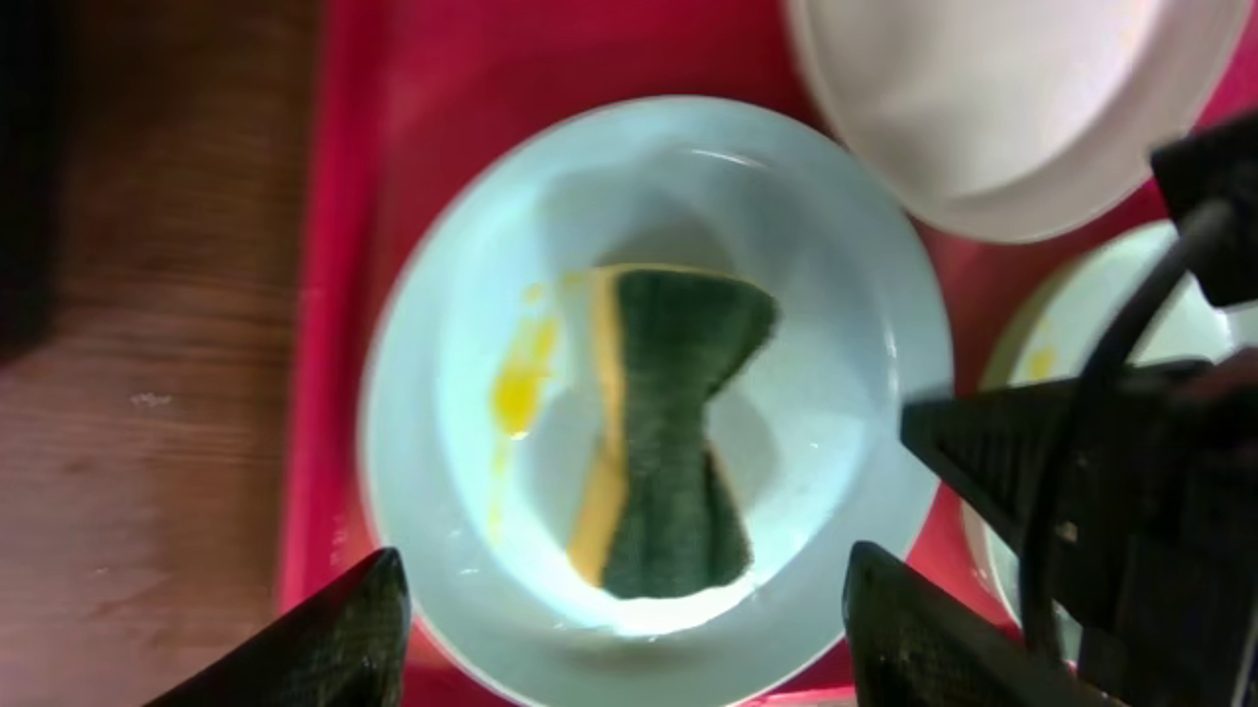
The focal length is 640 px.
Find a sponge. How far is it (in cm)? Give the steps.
Location: (683, 321)
Endpoints: (658, 597), (687, 270)
Size in the image = sqrt((687 - 658)^2 + (597 - 270)^2) = 328 px
True size: about 9.2 cm
Depth = focal length * true size / size in the image = 640 * 9.2 / 328 = 18.0 cm
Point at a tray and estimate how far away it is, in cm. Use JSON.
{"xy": [453, 77], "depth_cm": 17.5}
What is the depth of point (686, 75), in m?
0.197
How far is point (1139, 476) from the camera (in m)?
0.137
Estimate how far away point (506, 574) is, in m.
0.197
